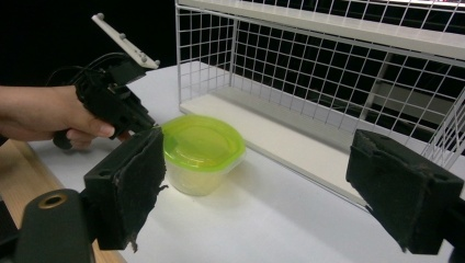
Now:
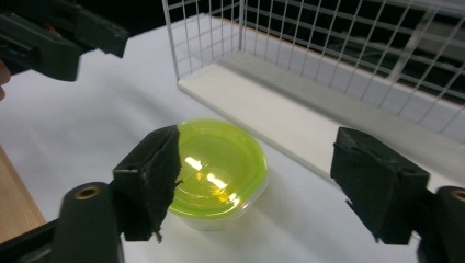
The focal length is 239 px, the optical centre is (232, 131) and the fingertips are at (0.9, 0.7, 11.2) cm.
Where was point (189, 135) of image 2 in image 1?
[185, 125]
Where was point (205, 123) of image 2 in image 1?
[200, 117]
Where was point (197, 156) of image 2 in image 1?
[191, 139]
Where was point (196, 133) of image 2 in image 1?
[191, 123]
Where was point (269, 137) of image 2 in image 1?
[253, 143]
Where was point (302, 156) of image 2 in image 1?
[282, 157]
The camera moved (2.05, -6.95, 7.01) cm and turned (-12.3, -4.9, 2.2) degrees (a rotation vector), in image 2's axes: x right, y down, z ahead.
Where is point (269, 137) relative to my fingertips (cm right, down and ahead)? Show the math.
Same point in image 1: (253, 143)
Lens distortion: small
Without the rotation = (253, 143) rotated by (12.3, 4.9, -2.2) degrees = (274, 90)
Disparity in y = 90 - 137 = -47 px
Pixels from centre = 90 - 131 = -41 px
Depth = (focal length * move down - pixels from centre * move ahead) / disparity = (239 * (-6.95) - (-41) * 7.01) / (-47) = (-1661.05 - (-287.41)) / (-47) = -1373.64 / (-47) = 29.2 cm
Right of the camera = (x - centre x) * depth / focal length = (269 - 232) * 29.2 / 239 = 4.5 cm
Down from the camera = (y - centre y) * depth / focal length = (137 - 131) * 29.2 / 239 = 0.7 cm
From the fingertips = (right, down, depth) - fingertips = (4.5, 0.7, 29.2) - (0.9, 0.7, 11.2) = (3.6, 0.0, 18.0) cm
If I closed now, would that point be between the fingertips? no
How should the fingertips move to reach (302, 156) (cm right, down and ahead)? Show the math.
Same point in image 1: (282, 157)
Lens distortion: small
Without the rotation = (282, 157) rotated by (12.3, 4.9, -2.2) degrees = (304, 103)
Disparity in y = 103 - 156 = -53 px
Pixels from centre = 103 - 131 = -28 px
Depth = (focal length * move down - pixels from centre * move ahead) / disparity = (239 * (-6.95) - (-28) * 7.01) / (-53) = (-1661.05 - (-196.28)) / (-53) = -1464.77 / (-53) = 27.6 cm
Right of the camera = (x - centre x) * depth / focal length = (302 - 232) * 27.6 / 239 = 8.1 cm
Down from the camera = (y - centre y) * depth / focal length = (156 - 131) * 27.6 / 239 = 2.9 cm
From the fingertips = (right, down, depth) - fingertips = (8.1, 2.9, 27.6) - (0.9, 0.7, 11.2) = (7.2, 2.2, 16.4) cm
If I closed now, would that point be between the fingertips? no
